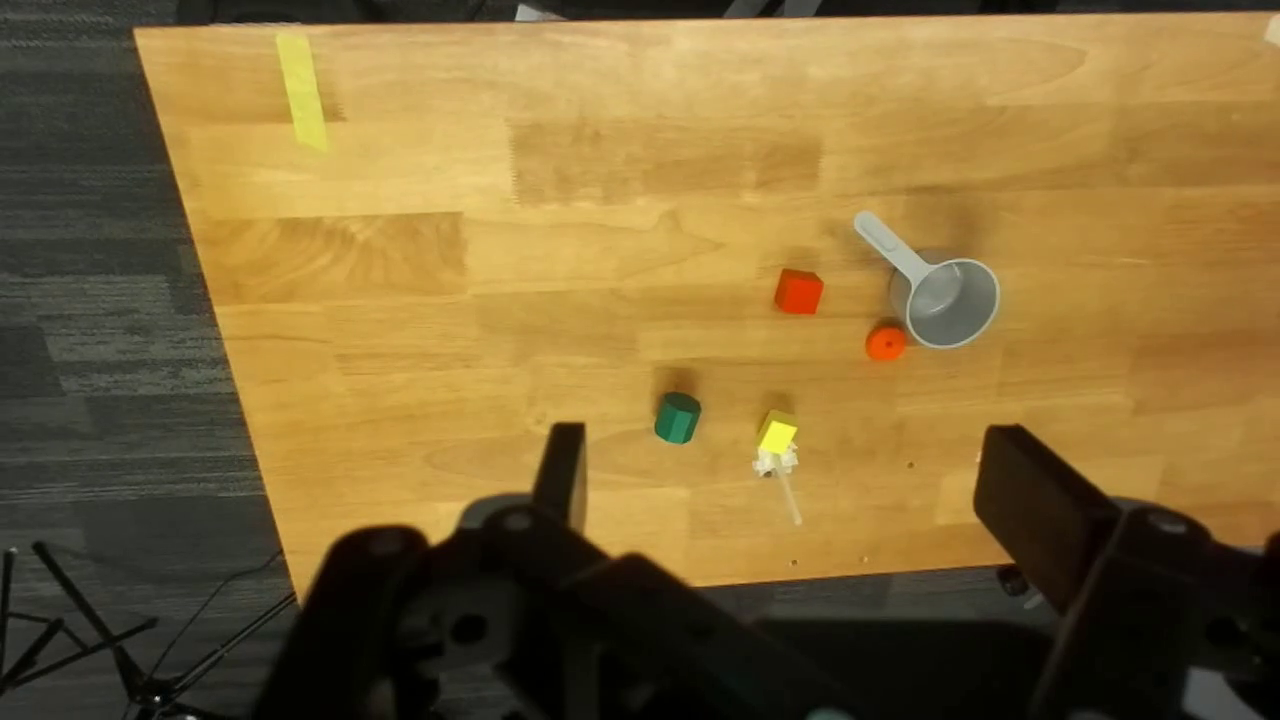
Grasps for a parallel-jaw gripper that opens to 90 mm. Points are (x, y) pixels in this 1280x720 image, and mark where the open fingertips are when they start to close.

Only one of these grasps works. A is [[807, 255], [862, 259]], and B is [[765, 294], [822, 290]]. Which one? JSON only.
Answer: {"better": "B", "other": "misses"}

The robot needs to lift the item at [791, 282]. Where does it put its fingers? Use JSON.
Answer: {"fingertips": [[764, 321], [832, 259]]}

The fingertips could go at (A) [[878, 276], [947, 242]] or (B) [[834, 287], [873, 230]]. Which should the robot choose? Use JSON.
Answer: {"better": "A", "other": "finger_hits_object"}

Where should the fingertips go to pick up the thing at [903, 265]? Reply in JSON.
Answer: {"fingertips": [[875, 267], [903, 226]]}

